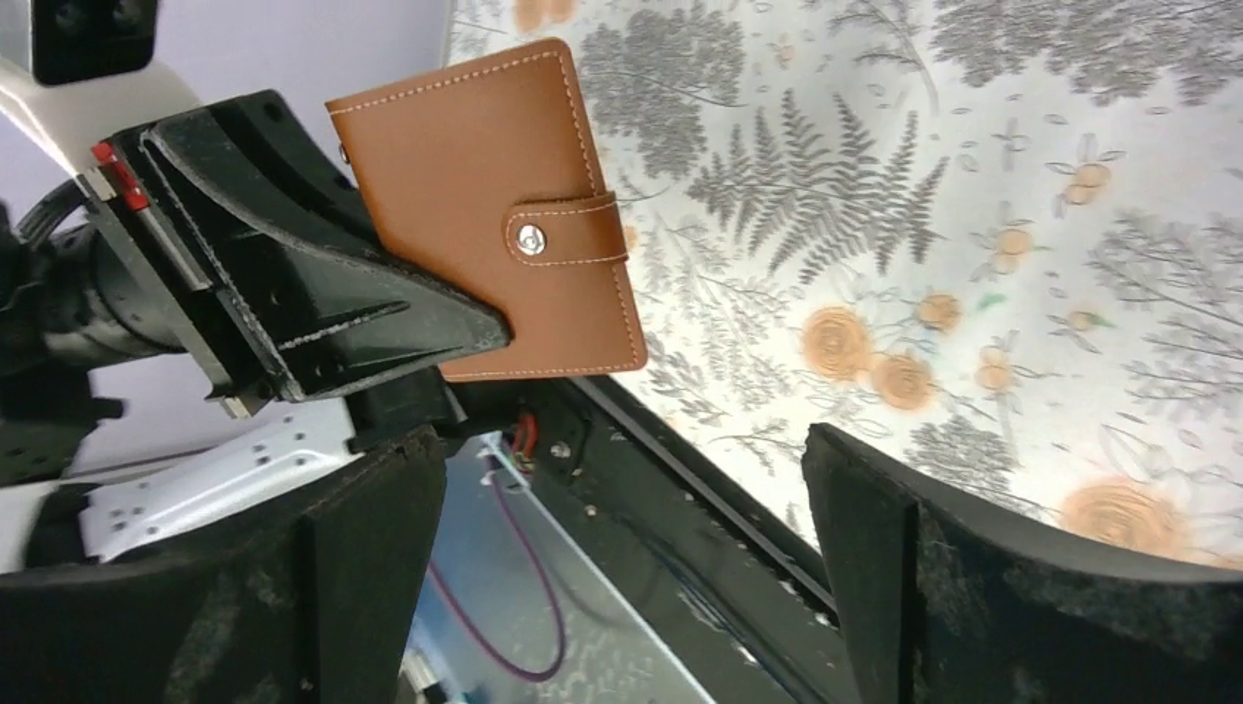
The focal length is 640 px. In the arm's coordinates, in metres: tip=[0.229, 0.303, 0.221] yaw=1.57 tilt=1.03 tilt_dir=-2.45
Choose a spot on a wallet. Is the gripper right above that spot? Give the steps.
Wallet: at (468, 147)
Where the gripper would land: (966, 347)
Gap right in the image ≈ -0.070 m
Gap up in the image ≈ 0.074 m
Image right, in the arm's axes = (cos(yaw), sin(yaw)) = (cos(1.57), sin(1.57)) = (0.001, 1.000)
Image up, in the arm's axes = (-sin(yaw), cos(yaw)) = (-1.000, 0.001)
Move = gap right × image right + gap up × image up = -0.070 × (0.001, 1.000) + 0.074 × (-1.000, 0.001) = (-0.074, -0.070) m
Goal = tip + move = (0.229, 0.303) + (-0.074, -0.070) = (0.155, 0.233) m
Length of the move = √((-0.074)² + (-0.070)²) = 0.102 m
Lined up (within 0.02 m)? 0.102 ≥ 0.02, so no
